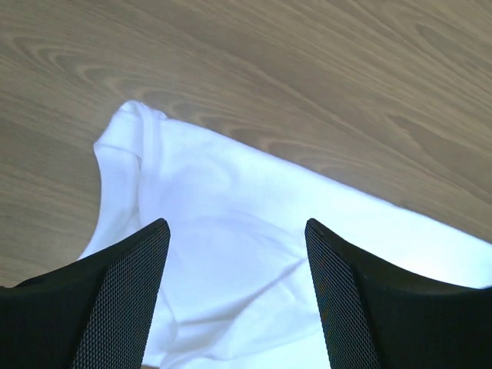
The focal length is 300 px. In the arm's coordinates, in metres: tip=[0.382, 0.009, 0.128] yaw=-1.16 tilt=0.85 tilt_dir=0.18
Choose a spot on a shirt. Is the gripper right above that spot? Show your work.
Shirt: pixel (231, 254)
Where the gripper would land: (208, 203)
Error right in the image ≈ 0.019 m
Error up in the image ≈ -0.044 m
Image right, in the arm's axes = (cos(yaw), sin(yaw)) = (cos(-1.16), sin(-1.16)) = (0.399, -0.917)
Image up, in the arm's axes = (-sin(yaw), cos(yaw)) = (0.917, 0.399)
Move = error right * image right + error up * image up = 0.019 * (0.399, -0.917) + (-0.044) * (0.917, 0.399) = (-0.033, -0.035) m
New position = tip + move = (0.382, 0.009) + (-0.033, -0.035) = (0.349, -0.026) m
Length of the move = sqrt((-0.033)^2 + (-0.035)^2) = 0.048 m
Lined up (within 0.02 m)? 0.048 >= 0.02, so no
